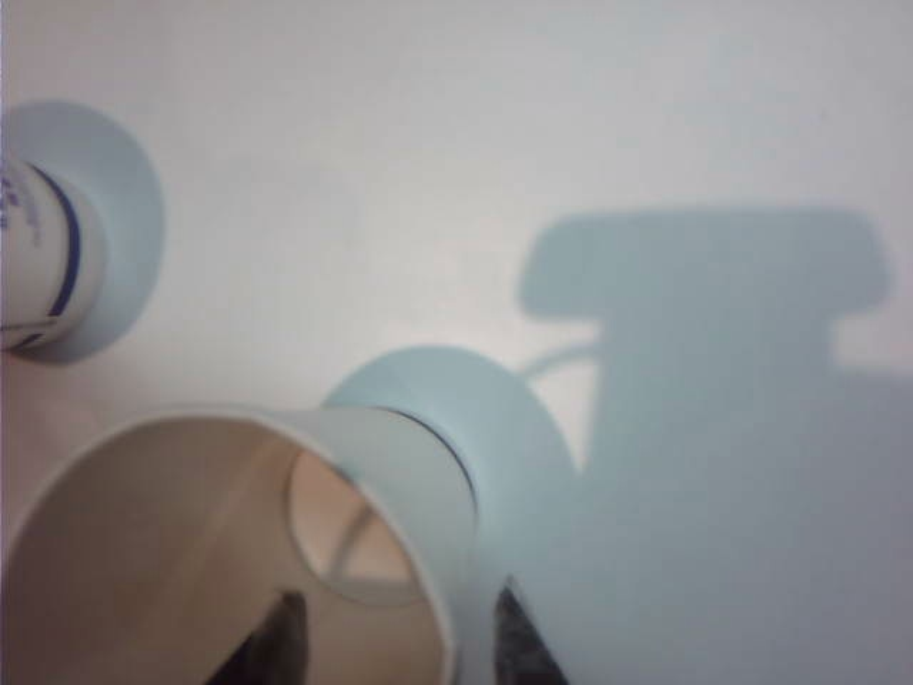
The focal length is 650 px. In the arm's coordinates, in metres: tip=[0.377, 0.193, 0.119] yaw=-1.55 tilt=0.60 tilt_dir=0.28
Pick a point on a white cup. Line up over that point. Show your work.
White cup: pixel (52, 249)
Spot straight below the gripper: (485, 489)
Gap right in the image ≈ -0.108 m
Gap up in the image ≈ 0.060 m
Image right, in the arm's axes = (cos(yaw), sin(yaw)) = (cos(-1.55), sin(-1.55)) = (0.021, -1.000)
Image up, in the arm's axes = (-sin(yaw), cos(yaw)) = (1.000, 0.021)
Move = gap right × image right + gap up × image up = -0.108 × (0.021, -1.000) + 0.060 × (1.000, 0.021) = (0.058, 0.109) m
Goal = tip + move = (0.377, 0.193) + (0.058, 0.109) = (0.435, 0.302) m
Length of the move = √(0.058² + 0.109²) = 0.123 m
Already lined up (within 0.02 m)? 0.123 ≥ 0.02, so no
